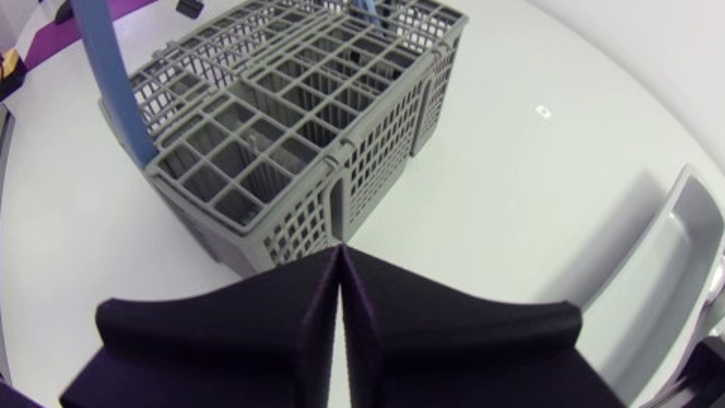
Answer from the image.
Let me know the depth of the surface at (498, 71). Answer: About 37.0 centimeters.
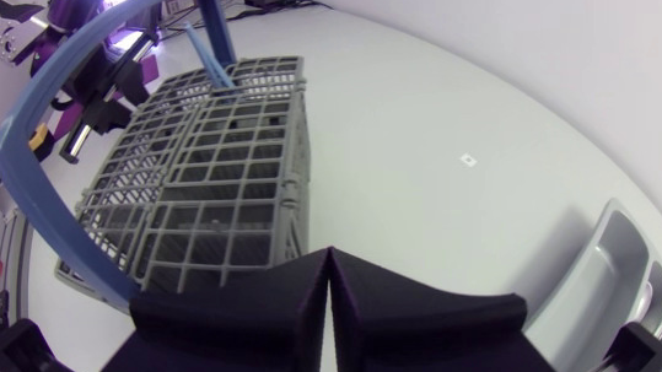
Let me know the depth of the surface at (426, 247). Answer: About 23.6 centimeters.
